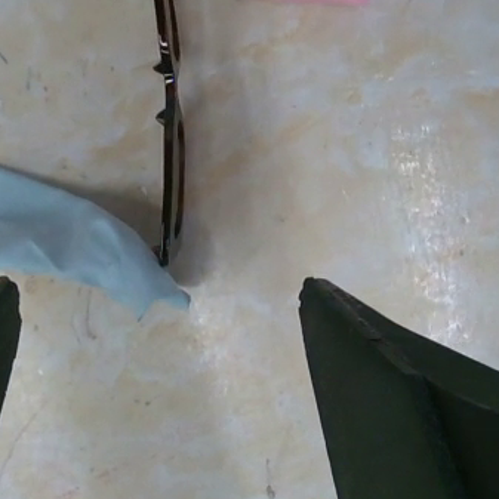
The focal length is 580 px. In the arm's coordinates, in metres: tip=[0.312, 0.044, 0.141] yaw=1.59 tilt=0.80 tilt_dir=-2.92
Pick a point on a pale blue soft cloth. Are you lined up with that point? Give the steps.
Pale blue soft cloth: pixel (15, 222)
Going straight down, the gripper lands at: (221, 228)
Error right in the picture: about -0.097 m
Error up in the picture: about 0.002 m
Picture right, in the arm's axes = (cos(yaw), sin(yaw)) = (cos(1.59), sin(1.59)) = (-0.019, 1.000)
Picture up, in the arm's axes = (-sin(yaw), cos(yaw)) = (-1.000, -0.019)
Move = error right * picture right + error up * picture up = -0.097 * (-0.019, 1.000) + 0.002 * (-1.000, -0.019) = (0.000, -0.097) m
Goal = tip + move = (0.312, 0.044) + (0.000, -0.097) = (0.312, -0.053) m
Distance to move = sqrt(0.000^2 + (-0.097)^2) = 0.097 m
Lined up (within 0.02 m)? 0.097 >= 0.02, so no
